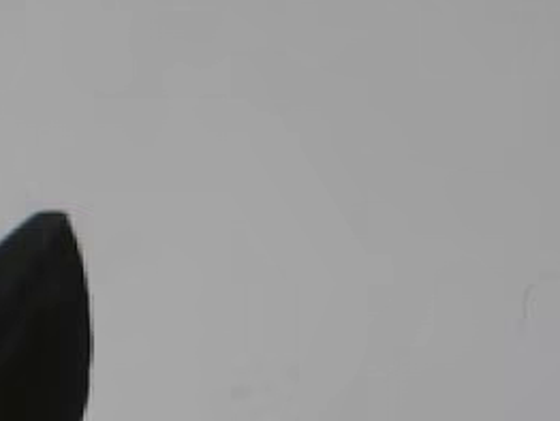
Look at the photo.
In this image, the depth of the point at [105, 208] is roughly 14 inches.
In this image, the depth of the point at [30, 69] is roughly 16 inches.
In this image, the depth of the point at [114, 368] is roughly 13 inches.
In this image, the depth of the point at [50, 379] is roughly 4 inches.
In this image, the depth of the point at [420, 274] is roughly 14 inches.
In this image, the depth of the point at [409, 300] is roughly 14 inches.
